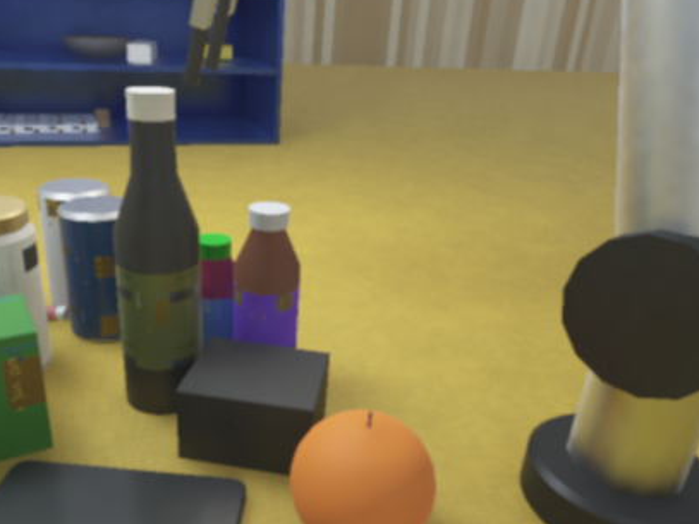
**So how far away from us is the phone at x=107, y=516 in this picture in centimeters? Roughly is fine. Format: JSON**
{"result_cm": 35}

**So how far away from us is the surface at x=181, y=138 in this picture in centimeters? Roughly is fine. Format: JSON**
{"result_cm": 140}

**So how far away from us is the can at x=90, y=267 in this picture in centimeters? Roughly is fine. Format: JSON**
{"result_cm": 51}

**So how far away from us is the surface at x=193, y=83 in this picture in centimeters? Roughly is fine. Format: JSON**
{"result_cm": 62}

**So how far away from us is the bottle at x=157, y=260 in this picture in centimeters? Roughly is fine. Format: JSON**
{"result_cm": 41}

